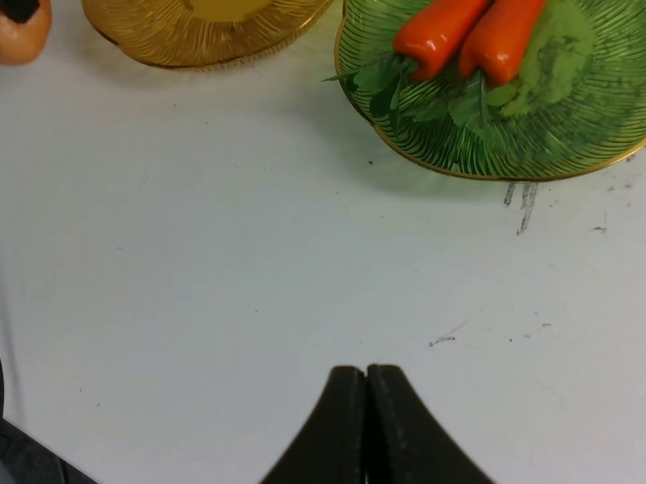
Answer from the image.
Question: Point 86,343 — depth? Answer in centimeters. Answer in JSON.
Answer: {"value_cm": 43.4}

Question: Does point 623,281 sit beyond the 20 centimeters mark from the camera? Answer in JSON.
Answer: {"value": true}

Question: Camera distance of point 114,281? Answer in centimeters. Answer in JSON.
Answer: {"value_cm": 44.5}

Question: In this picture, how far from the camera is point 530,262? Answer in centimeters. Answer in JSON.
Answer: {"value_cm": 38.9}

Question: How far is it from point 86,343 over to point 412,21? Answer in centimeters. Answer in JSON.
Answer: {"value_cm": 31.4}

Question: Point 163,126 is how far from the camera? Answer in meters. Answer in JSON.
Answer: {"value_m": 0.477}

